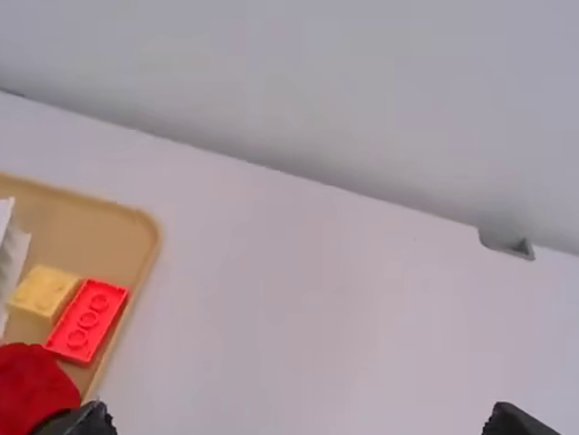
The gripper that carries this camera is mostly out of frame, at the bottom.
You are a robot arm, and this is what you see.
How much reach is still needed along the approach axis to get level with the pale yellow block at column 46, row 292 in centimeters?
Approx. 20.1 cm.
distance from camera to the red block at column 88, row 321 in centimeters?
Its depth is about 31.6 cm.
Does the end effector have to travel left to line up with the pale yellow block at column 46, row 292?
Yes
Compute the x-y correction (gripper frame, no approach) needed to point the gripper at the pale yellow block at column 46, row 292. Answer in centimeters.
It's 17.2 cm to the left and 8.2 cm down in the gripper's frame.
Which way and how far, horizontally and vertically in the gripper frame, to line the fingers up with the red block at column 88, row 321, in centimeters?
The sideways and vertical offset from the gripper's axis to the red block at column 88, row 321 is 14.4 cm to the left and 10.3 cm down.
